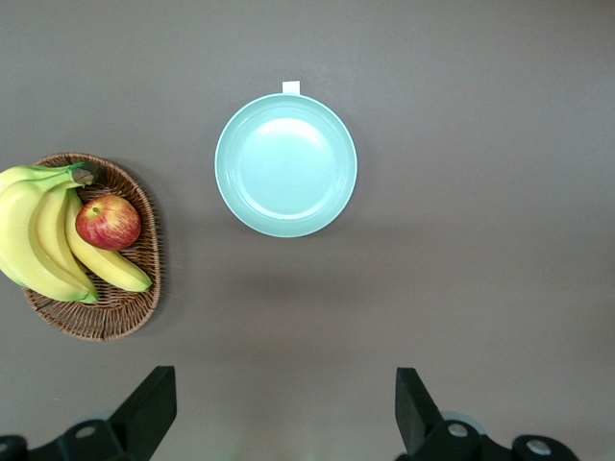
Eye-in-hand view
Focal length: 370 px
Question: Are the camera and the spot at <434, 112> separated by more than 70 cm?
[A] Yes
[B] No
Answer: B

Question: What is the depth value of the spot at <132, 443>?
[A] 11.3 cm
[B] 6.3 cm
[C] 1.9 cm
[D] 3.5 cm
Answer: A

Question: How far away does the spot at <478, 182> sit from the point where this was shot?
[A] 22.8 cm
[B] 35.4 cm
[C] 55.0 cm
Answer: C

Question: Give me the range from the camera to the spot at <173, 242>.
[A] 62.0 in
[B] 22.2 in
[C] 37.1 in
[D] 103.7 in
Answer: B

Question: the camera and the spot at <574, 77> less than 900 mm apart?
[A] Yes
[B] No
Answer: A

